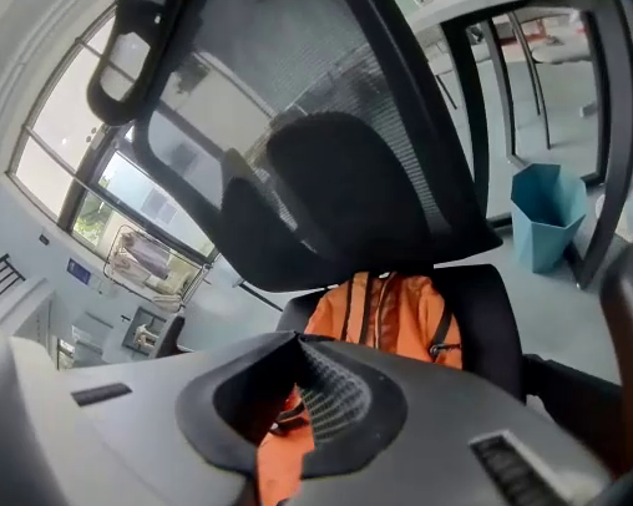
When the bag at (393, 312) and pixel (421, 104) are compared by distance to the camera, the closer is pixel (421, 104).
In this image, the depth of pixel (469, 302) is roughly 231 millimeters.
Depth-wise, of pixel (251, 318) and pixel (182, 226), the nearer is pixel (251, 318).
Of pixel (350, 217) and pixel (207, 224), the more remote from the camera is pixel (207, 224).
